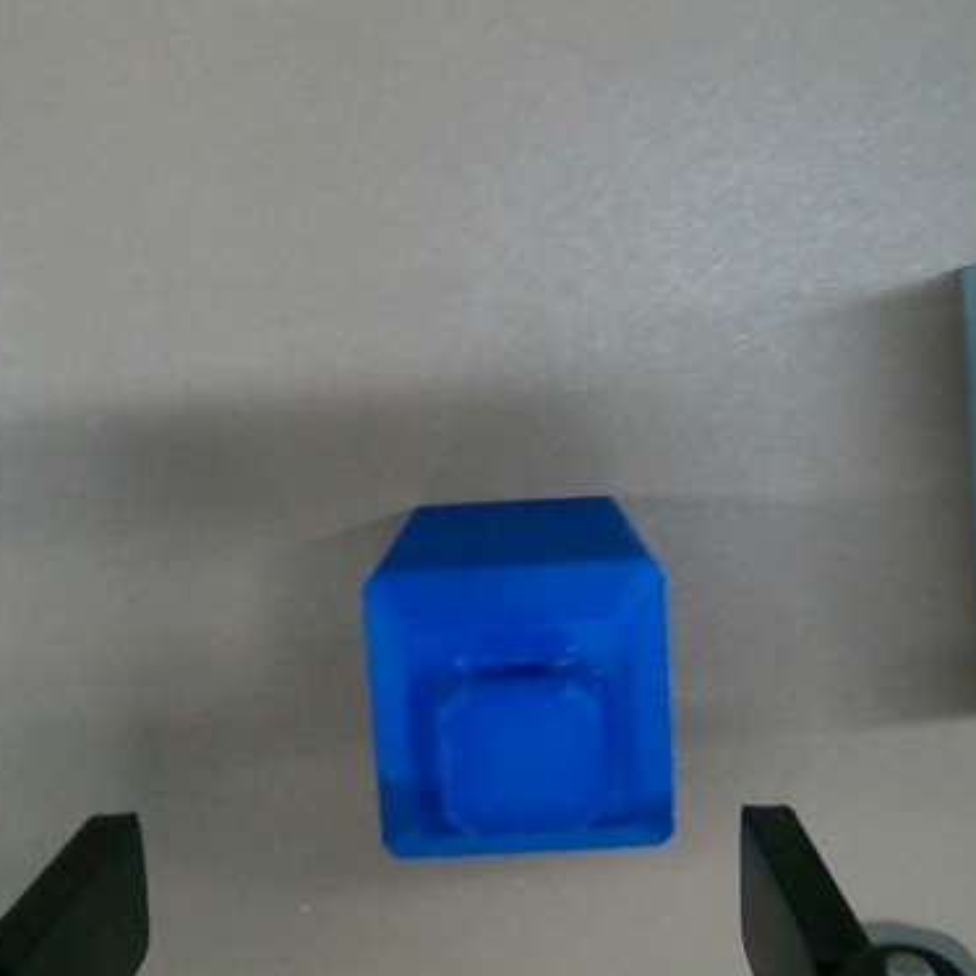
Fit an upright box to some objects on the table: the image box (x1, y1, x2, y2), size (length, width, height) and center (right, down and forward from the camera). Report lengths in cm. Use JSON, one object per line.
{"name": "blue plastic cube", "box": [363, 498, 673, 856], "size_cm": [4.4, 4.3, 7.6], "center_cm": [0.6, 2.7, 18.2]}

